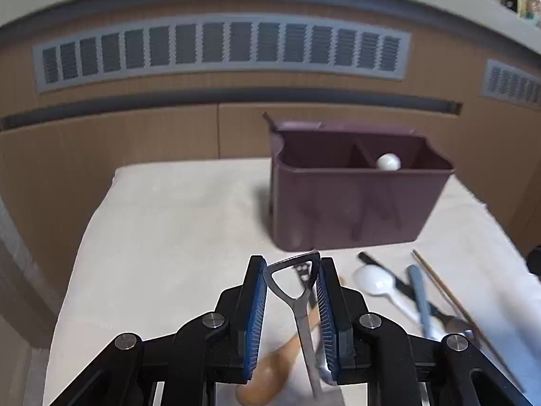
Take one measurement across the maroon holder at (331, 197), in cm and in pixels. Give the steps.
Actual size ≈ 13.6 cm
Edges: (361, 247), (362, 124)
Apparent size = sqrt((362 - 361)^2 + (247 - 124)^2) = 123 px
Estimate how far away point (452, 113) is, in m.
0.49
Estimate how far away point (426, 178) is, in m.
0.26
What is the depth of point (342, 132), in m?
0.30
